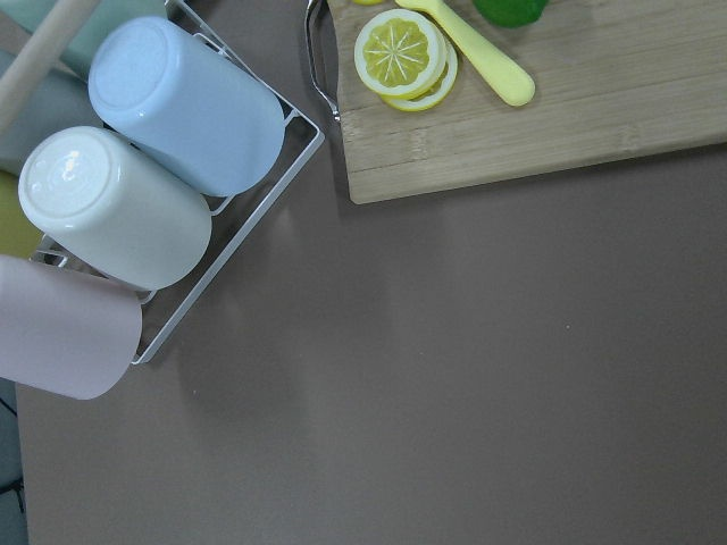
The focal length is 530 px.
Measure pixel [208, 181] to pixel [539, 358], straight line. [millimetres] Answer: Close to 244 mm.
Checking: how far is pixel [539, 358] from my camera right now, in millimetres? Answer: Its depth is about 361 mm.
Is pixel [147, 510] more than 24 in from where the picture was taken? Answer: No
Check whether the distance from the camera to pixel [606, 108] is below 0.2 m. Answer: No
